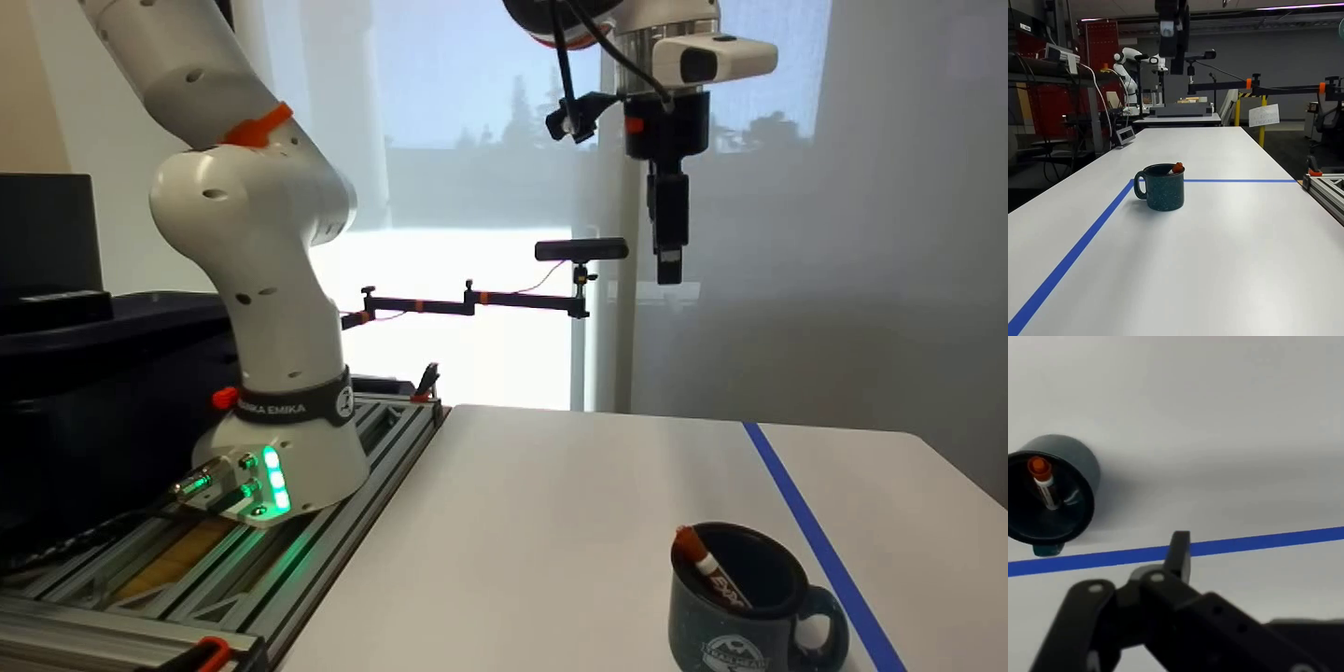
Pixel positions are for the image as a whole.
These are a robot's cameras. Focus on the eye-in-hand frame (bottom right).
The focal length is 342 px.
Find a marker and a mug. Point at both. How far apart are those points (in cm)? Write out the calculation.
Marker: pixel (1046, 485), depth ≈ 34.5 cm
Mug: pixel (1076, 455), depth ≈ 36.6 cm
Offset in the image plane ≈ 4.0 cm
Depth offset = 36.6 - 34.5 = 2.1 cm
Straight-line distance = √(offset in the image plane² + depth offset²) = √(4.0² + 2.1²) = 4.5 cm
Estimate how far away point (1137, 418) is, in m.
0.414
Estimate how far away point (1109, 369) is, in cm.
38.7
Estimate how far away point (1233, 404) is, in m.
0.426
